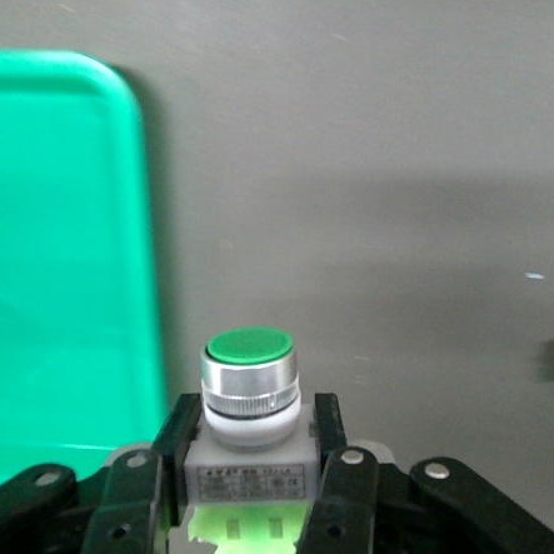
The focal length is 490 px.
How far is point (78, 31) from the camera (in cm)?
29.9
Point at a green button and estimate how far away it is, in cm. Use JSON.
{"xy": [244, 347], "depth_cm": 13.8}
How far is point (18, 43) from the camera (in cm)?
30.3
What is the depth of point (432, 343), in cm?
35.7
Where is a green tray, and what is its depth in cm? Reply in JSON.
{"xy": [25, 360], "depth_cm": 38.2}
